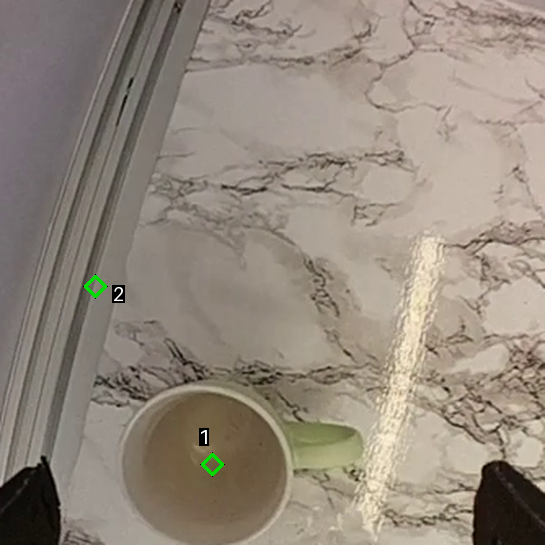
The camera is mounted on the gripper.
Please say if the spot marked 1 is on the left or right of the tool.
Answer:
left
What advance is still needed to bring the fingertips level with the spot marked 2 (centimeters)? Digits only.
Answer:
24.6
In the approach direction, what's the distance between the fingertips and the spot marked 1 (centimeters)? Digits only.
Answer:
16.3
